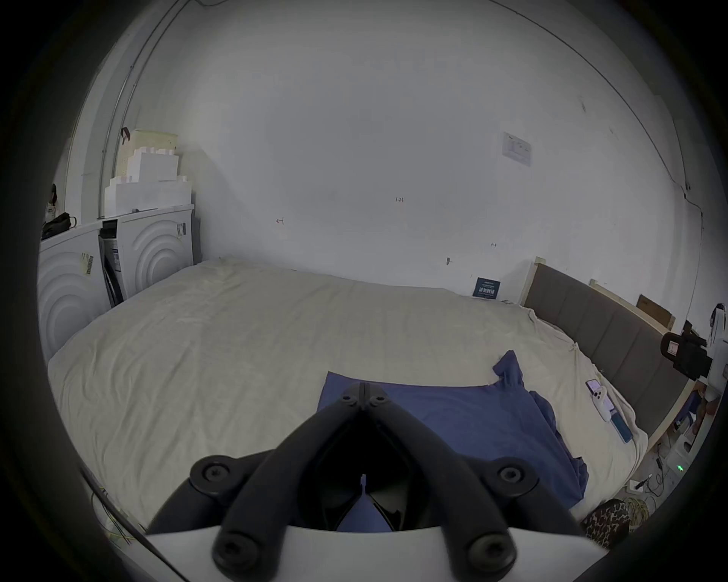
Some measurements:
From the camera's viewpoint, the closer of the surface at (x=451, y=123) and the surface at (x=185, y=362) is the surface at (x=185, y=362).
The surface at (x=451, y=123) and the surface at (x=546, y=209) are 819 mm apart.
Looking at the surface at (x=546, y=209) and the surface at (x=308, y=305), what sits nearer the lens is the surface at (x=308, y=305).
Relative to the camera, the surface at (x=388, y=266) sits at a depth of 1199 mm.
